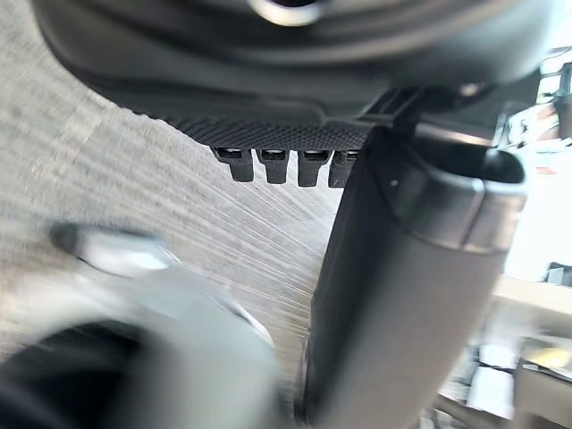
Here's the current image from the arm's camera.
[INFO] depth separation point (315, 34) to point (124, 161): 0.497 m
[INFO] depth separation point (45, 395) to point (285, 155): 0.069 m
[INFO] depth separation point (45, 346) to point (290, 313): 0.869 m
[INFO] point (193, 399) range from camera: 0.104 m
